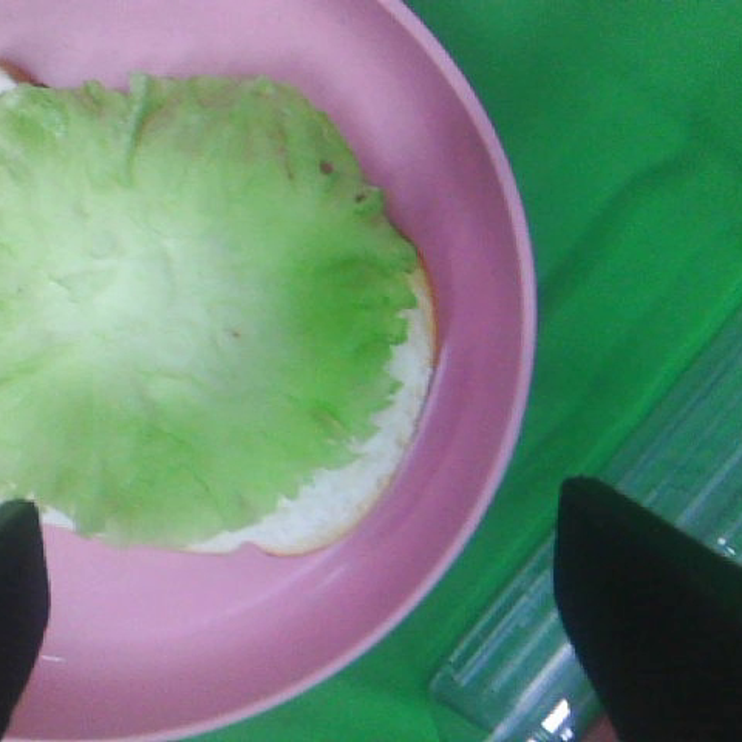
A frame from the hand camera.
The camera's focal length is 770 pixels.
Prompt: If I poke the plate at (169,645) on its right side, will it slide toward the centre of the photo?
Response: No

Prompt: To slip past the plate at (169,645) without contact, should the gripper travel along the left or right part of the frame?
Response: Right

